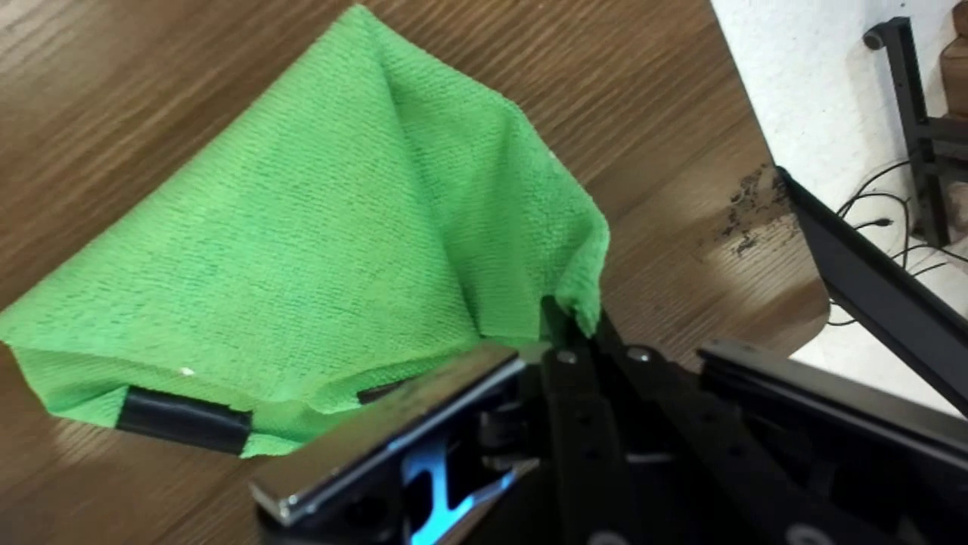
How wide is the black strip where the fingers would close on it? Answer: about 2.0 centimetres
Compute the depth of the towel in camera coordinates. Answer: about 21.1 centimetres
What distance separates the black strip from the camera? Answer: about 22.7 centimetres
